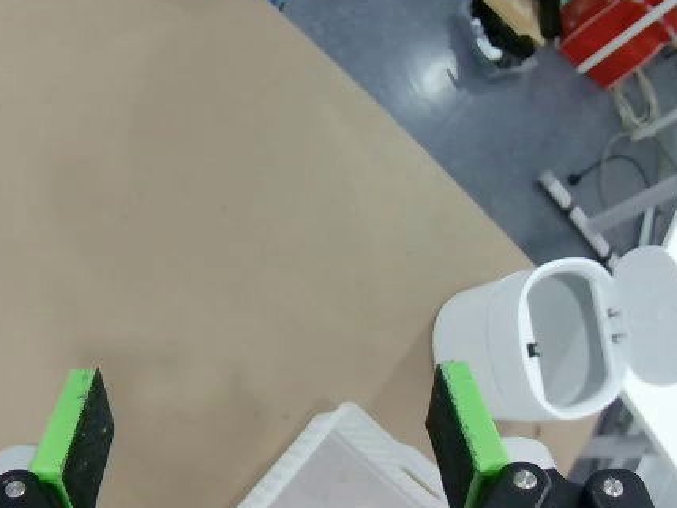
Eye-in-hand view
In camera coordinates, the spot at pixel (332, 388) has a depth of 50.7 cm.
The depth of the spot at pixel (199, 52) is 53.5 cm.
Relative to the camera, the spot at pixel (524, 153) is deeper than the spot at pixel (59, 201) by 140.5 cm.
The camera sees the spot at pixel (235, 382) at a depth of 47.7 cm.
